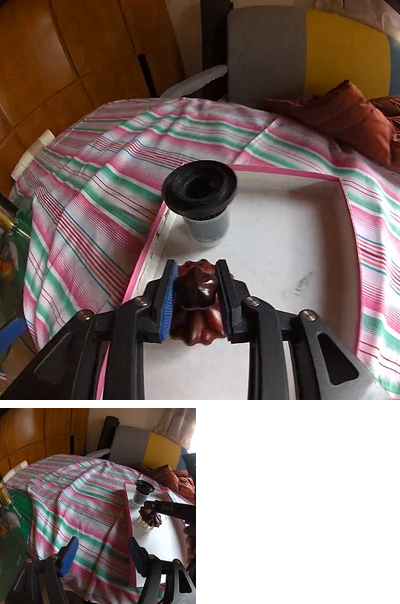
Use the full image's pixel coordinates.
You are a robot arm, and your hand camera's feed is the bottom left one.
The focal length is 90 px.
the surface at (34,518) vs the striped cloth at (73,501), which is further away
(a) the surface at (34,518) (b) the striped cloth at (73,501)

(b)

In this picture, how far from the camera is the surface at (118,577)?
(a) 12.4cm (b) 6.0cm (c) 25.3cm

(a)

Say the depth of the surface at (96,567).
(a) 13.2cm (b) 24.3cm (c) 44.6cm (d) 7.2cm

(a)

Is the gap between the camera and the surface at (150,504) smaller than 10cm?
(a) No (b) Yes

(a)

